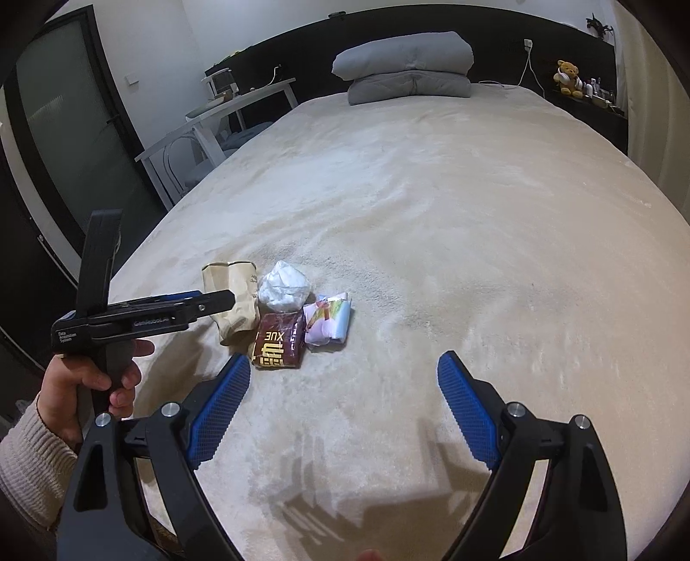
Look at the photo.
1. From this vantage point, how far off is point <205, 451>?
6.7 cm
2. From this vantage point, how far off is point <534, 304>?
20.7 cm
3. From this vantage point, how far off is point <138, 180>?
111.3 cm
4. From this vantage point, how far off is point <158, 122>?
113.7 cm
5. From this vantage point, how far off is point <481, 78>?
104.6 cm
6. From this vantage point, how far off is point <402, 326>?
23.5 cm
